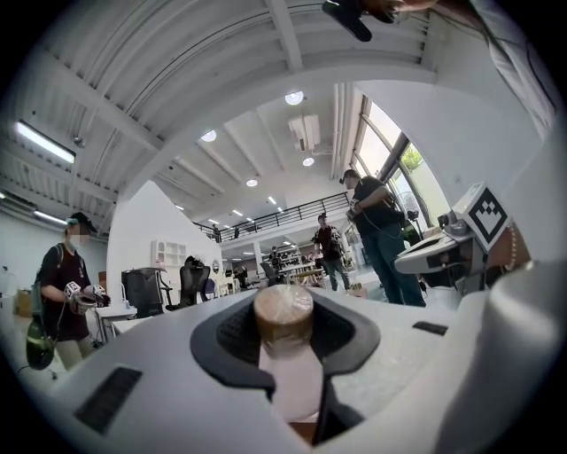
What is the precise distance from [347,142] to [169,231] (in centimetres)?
664.7

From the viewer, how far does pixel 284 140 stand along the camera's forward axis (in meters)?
5.345

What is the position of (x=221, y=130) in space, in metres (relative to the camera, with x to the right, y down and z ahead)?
(-2.418, -3.724, 4.421)

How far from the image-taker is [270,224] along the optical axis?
7.122 meters

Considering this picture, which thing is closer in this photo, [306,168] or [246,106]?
[246,106]

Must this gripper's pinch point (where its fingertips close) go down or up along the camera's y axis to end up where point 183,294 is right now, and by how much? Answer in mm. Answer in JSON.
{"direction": "down", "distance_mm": 881}

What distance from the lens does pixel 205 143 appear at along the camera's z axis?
4.698 meters

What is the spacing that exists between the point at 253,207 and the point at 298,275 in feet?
23.050

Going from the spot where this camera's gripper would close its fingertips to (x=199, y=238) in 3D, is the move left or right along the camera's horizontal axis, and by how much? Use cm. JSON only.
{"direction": "left", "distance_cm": 293.6}

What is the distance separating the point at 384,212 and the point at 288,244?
6.607 meters

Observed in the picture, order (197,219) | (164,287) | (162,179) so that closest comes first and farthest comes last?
(164,287)
(162,179)
(197,219)

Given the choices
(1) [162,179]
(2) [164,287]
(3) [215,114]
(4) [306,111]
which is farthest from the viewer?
(1) [162,179]

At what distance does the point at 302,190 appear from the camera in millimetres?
7005

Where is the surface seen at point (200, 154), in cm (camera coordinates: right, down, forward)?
(-368.6, -316.4, 513.7)

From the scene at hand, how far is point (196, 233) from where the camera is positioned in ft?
13.865

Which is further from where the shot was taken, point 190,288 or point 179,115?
point 190,288

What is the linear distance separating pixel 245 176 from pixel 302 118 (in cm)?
450.1

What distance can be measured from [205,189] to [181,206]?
203.7 centimetres

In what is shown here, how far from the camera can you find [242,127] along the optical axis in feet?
14.786

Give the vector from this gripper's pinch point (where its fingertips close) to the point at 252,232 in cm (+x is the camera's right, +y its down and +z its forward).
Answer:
(-161.7, 40.5, 699.0)

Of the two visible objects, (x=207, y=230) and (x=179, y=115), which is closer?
(x=179, y=115)

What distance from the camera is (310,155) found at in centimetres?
630.3

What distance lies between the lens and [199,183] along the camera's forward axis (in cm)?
650.4

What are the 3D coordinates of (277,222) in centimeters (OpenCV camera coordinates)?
(-21.2, -11.1, 679.8)

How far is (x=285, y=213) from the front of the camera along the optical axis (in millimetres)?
6935

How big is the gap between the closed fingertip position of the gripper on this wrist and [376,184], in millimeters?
1597

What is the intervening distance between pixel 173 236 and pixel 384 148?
6608mm
